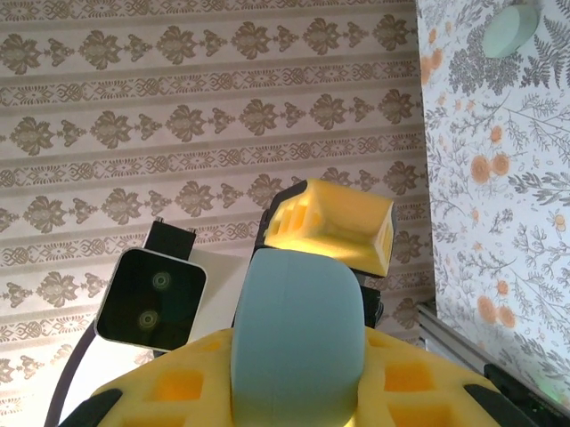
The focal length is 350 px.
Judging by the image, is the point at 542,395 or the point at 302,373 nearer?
the point at 302,373

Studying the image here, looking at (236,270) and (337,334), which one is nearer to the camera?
(337,334)

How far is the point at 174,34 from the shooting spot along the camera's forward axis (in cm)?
63.0

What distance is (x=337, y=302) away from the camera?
7.0 cm

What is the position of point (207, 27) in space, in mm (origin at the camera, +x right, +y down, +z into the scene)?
(-147, -343, 635)

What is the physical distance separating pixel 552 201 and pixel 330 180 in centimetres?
37.7

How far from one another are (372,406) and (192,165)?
632mm

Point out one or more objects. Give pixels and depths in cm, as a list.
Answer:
- charging case [298,338]: 6.4 cm

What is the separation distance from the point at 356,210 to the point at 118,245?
641 millimetres

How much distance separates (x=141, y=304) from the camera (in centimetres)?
16.1

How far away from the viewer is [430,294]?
0.726 metres

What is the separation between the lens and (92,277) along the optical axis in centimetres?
65.6

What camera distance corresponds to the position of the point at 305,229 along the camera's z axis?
0.124 m

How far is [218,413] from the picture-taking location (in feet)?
0.218

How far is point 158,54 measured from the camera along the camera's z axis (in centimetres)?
63.0

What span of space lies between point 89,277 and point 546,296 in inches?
28.43

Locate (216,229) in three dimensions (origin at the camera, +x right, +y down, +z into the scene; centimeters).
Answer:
(-13.6, 3.0, 67.0)
